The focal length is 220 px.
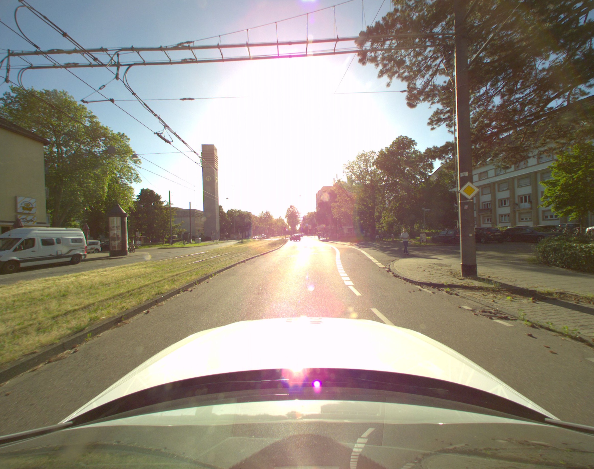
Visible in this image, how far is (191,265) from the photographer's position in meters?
11.4

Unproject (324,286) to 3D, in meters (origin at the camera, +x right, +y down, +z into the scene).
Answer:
(0.71, 1.57, 6.62)

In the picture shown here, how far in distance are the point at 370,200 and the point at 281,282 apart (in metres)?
28.7

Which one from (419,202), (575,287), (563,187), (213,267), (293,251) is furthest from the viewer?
(419,202)

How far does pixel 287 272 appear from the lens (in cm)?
902

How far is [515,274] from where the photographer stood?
269 inches

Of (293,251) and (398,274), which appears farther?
(293,251)

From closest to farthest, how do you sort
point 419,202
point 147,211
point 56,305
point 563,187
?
1. point 56,305
2. point 563,187
3. point 419,202
4. point 147,211

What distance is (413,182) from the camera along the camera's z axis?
33040mm

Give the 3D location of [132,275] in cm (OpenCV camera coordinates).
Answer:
(-630, 156, 831)

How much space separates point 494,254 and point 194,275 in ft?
48.4

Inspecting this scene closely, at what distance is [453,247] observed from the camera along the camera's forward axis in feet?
59.7

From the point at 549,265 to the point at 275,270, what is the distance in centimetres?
1007

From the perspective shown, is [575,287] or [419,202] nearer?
[575,287]

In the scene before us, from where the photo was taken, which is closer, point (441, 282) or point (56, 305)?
point (56, 305)

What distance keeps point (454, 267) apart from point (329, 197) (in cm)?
5401

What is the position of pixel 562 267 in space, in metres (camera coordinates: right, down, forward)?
(8.46, 1.11, 7.20)

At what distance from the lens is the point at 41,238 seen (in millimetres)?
15125

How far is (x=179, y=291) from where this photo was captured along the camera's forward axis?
19.8 ft

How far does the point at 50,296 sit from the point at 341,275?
8.14 meters

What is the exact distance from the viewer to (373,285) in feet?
21.6

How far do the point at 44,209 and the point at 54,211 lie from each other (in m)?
19.7

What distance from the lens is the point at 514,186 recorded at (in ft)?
135
